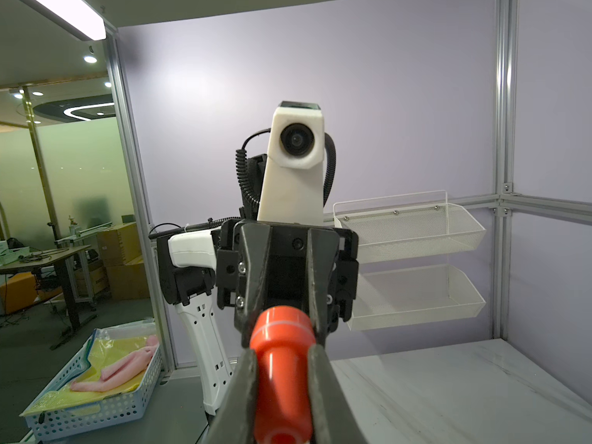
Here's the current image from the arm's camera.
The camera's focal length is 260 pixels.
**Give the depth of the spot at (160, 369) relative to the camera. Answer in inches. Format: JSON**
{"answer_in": 30.9}

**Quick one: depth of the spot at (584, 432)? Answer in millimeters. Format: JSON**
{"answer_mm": 547}

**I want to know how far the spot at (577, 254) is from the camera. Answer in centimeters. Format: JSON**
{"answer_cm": 60.8}

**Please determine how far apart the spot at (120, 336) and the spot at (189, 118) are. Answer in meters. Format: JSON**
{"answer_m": 0.739}

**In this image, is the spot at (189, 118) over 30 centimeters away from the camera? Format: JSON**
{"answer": true}

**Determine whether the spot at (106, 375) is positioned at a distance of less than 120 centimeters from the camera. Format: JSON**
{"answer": true}

